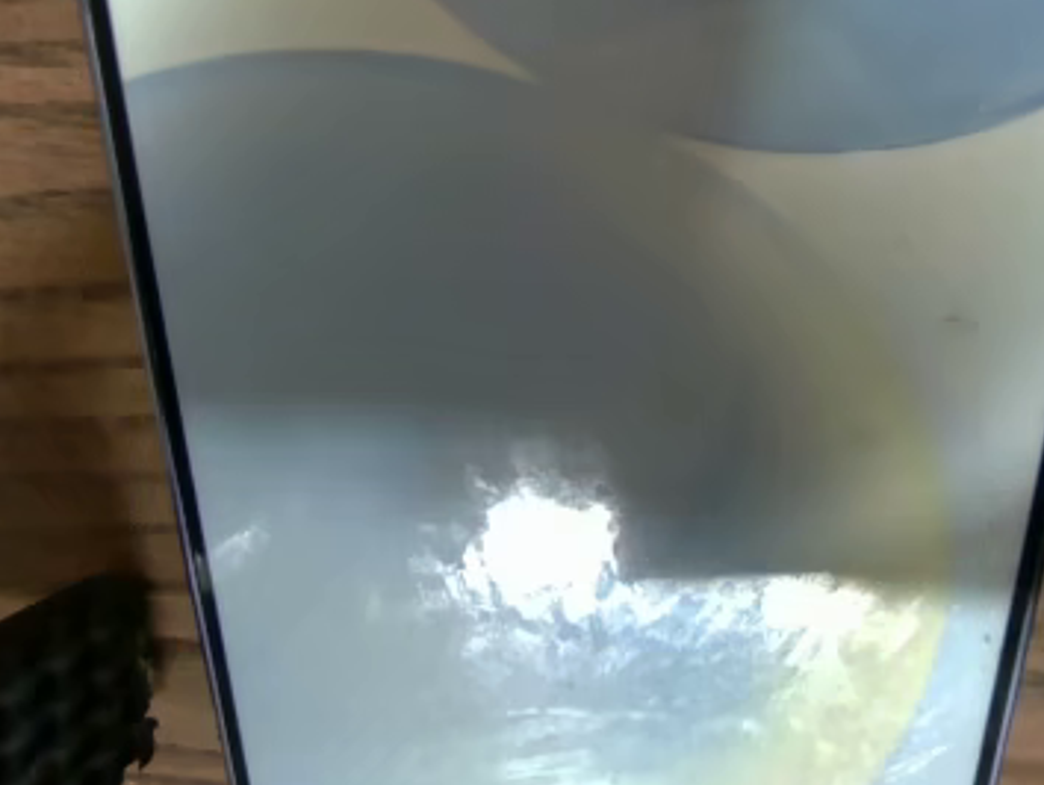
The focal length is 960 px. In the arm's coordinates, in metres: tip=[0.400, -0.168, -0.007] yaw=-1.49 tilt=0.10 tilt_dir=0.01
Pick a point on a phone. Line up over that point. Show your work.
Phone: pixel (623, 98)
Where the gripper would land: (594, 626)
Gap right in the image ≈ 0.002 m
Gap up in the image ≈ 0.053 m
Image right, in the arm's axes = (cos(yaw), sin(yaw)) = (cos(-1.49), sin(-1.49)) = (0.081, -0.997)
Image up, in the arm's axes = (-sin(yaw), cos(yaw)) = (0.997, 0.081)
Move = gap right * image right + gap up * image up = 0.002 * (0.081, -0.997) + 0.053 * (0.997, 0.081) = (0.053, 0.002) m
Target = tip + move = (0.400, -0.168) + (0.053, 0.002) = (0.453, -0.166) m
Length of the move = sqrt(0.053^2 + 0.002^2) = 0.053 m
Lined up already (within 0.02 m)? 0.053 >= 0.02, so no
